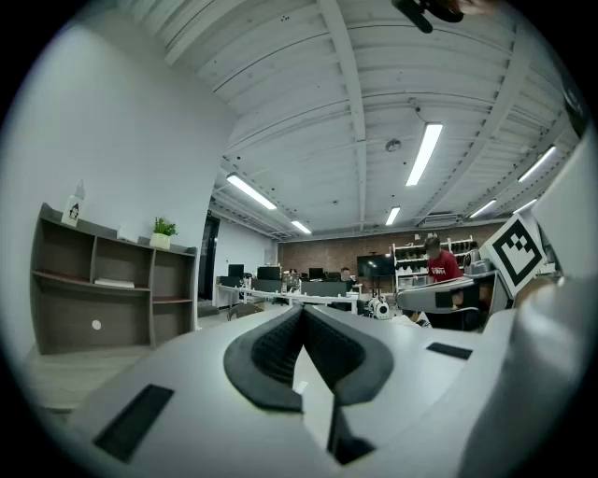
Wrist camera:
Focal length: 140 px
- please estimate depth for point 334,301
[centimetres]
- 217.4 cm
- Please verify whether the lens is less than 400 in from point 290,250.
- yes
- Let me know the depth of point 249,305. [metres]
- 1.920 m
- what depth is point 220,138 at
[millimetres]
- 1074 mm
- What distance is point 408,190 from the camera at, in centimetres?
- 267.3 cm
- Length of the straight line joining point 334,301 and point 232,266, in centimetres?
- 269.1 cm
